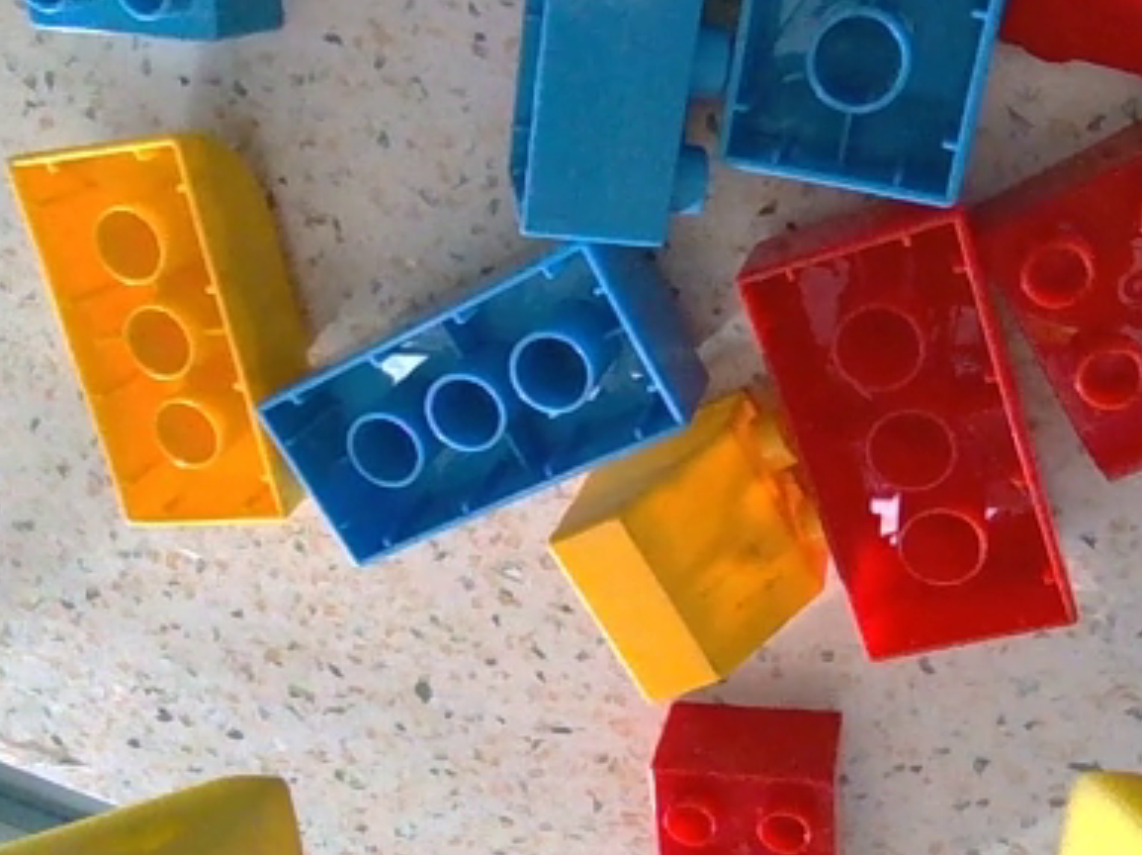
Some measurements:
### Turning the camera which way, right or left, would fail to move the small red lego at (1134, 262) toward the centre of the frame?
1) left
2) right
1) left

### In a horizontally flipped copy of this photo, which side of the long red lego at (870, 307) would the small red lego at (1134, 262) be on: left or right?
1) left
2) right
1) left

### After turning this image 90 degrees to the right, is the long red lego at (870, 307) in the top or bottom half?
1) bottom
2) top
1) bottom

